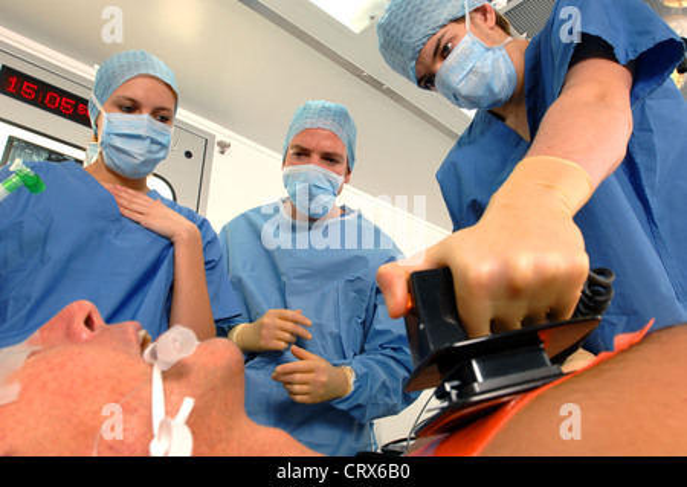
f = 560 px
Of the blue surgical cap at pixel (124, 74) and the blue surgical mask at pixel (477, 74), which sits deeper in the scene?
The farther one is the blue surgical cap.
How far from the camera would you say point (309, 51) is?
Maybe 66.8 inches.
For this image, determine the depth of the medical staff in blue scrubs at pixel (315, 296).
About 46.7 inches.
